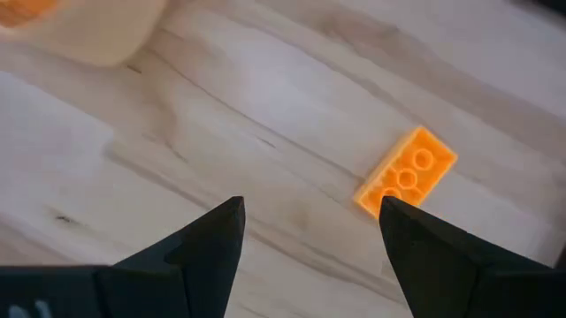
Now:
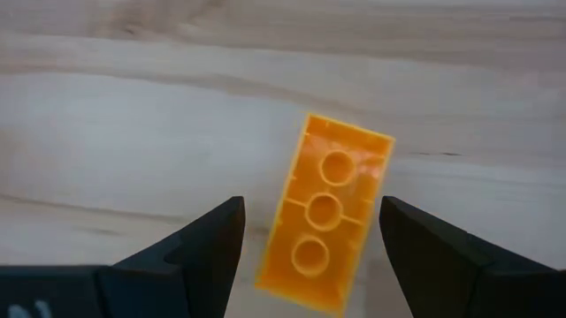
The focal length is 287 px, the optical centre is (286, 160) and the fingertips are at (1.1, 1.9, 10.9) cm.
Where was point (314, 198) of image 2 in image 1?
[404, 171]
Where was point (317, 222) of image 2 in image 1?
[401, 183]
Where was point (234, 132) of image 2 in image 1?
[363, 117]
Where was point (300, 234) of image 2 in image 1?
[390, 185]
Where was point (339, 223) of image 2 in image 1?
[411, 188]
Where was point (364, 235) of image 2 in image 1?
[421, 200]
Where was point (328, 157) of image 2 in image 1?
[419, 152]
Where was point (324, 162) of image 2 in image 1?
[416, 154]
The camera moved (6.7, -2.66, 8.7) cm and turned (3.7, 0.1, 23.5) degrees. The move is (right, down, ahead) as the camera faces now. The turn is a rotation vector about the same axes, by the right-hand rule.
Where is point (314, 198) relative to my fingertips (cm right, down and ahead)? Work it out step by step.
Match in image 1: (404, 171)
Lens distortion: small
Without the rotation = (404, 171) rotated by (-3.7, -0.1, -23.5) degrees = (402, 141)
Parallax in x = 402 - 314 = 88 px
Pixels from centre = 402 - 286 = 116 px
Depth = (focal length * move right - pixels from centre * move ahead) / parallax = (287 * 6.7 - 116 * 8.7) / 88 = (1922.9 - 1009.2) / 88 = 913.7 / 88 = 10.4 cm
Right of the camera = (x - centre x) * depth / focal length = (314 - 286) * 10.4 / 287 = 1.0 cm
Down from the camera = (y - centre y) * depth / focal length = (198 - 160) * 10.4 / 287 = 1.4 cm
From the fingertips = (right, down, depth) - fingertips = (1.0, 1.4, 10.4) - (1.1, 1.9, 10.9) = (-0.1, -0.5, -0.5) cm
Between the fingers? yes
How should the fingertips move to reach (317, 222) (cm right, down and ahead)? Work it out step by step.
Match in image 1: (401, 183)
Lens distortion: small
Without the rotation = (401, 183) rotated by (-3.7, -0.1, -23.5) degrees = (404, 153)
Parallax in x = 404 - 317 = 87 px
Pixels from centre = 404 - 286 = 118 px
Depth = (focal length * move right - pixels from centre * move ahead) / parallax = (287 * 6.7 - 118 * 8.7) / 87 = (1922.9 - 1026.6) / 87 = 896.3 / 87 = 10.3 cm
Right of the camera = (x - centre x) * depth / focal length = (317 - 286) * 10.3 / 287 = 1.1 cm
Down from the camera = (y - centre y) * depth / focal length = (222 - 160) * 10.3 / 287 = 2.2 cm
From the fingertips = (right, down, depth) - fingertips = (1.1, 2.2, 10.3) - (1.1, 1.9, 10.9) = (0.0, 0.3, -0.6) cm
Between the fingers? yes
